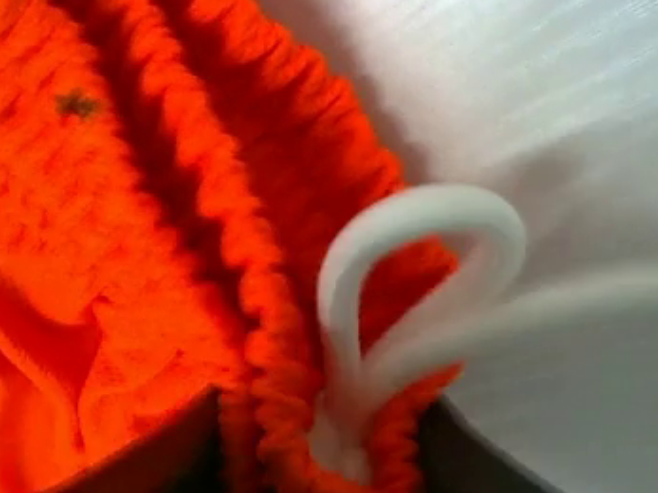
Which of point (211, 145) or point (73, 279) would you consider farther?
point (73, 279)

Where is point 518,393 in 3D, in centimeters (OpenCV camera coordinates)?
(3.6, 2.8, 13.7)

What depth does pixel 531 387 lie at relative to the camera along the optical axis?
0.443 feet

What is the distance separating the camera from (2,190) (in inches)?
5.08

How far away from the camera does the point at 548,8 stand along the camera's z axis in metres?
0.105

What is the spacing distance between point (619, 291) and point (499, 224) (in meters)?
0.023

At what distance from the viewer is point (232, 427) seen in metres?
0.110

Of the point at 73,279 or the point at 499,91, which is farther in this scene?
the point at 73,279

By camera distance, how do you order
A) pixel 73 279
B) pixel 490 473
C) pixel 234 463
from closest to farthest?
pixel 490 473, pixel 234 463, pixel 73 279

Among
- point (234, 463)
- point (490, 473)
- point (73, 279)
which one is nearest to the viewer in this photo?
point (490, 473)

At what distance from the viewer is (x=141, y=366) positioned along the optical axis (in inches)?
5.06

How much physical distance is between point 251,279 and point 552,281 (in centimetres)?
5.0

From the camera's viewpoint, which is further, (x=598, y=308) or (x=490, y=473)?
(x=598, y=308)

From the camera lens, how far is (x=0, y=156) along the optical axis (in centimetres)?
12.3

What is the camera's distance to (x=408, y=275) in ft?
0.390

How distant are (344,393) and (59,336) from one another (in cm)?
6.6

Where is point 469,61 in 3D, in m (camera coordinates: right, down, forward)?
(0.021, -0.028, 0.113)

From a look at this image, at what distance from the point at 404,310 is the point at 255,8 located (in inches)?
2.04

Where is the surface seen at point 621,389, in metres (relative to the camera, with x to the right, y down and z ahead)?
(0.052, 0.025, 0.127)

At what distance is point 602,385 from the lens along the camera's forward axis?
128 mm

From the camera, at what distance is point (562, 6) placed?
0.104 metres

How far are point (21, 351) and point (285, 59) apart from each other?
0.259 ft

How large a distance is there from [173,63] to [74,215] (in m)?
0.029
